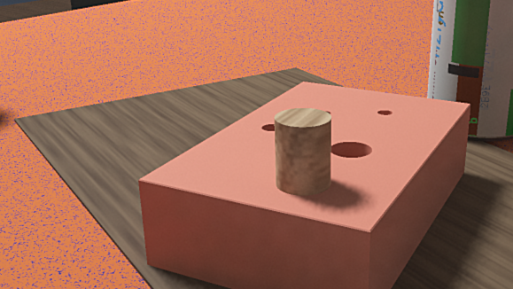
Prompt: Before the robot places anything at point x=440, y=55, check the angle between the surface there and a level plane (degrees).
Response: 90

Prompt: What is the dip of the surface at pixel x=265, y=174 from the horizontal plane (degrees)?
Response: 0

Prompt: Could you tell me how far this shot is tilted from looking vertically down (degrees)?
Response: 68

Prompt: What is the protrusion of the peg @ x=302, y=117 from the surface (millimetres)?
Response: 30

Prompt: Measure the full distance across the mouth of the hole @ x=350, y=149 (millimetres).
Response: 21

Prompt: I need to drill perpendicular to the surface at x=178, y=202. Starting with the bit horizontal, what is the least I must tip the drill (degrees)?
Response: 0

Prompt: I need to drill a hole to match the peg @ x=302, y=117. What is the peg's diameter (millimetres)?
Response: 24

